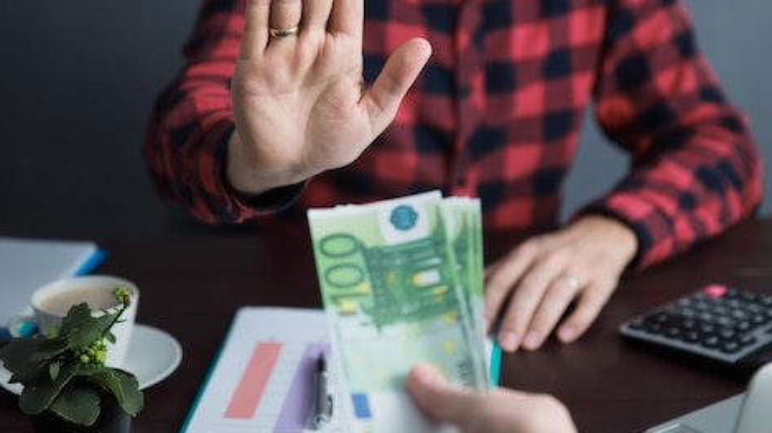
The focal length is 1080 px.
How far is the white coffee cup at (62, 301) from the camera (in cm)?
109.7
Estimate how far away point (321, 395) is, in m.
1.025
